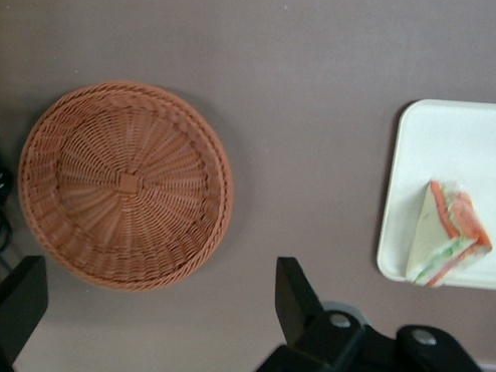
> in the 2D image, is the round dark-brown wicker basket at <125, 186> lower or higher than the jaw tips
higher
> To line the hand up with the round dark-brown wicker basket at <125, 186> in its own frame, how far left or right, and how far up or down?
left: 8.4 centimeters and down: 8.3 centimeters
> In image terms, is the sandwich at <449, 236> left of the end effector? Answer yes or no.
no
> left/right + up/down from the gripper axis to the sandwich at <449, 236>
right: 32.0 centimeters and down: 11.6 centimeters
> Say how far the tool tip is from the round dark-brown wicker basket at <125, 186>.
40.4 centimeters
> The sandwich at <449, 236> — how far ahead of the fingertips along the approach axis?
28.3 centimeters
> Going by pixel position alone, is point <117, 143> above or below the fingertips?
above
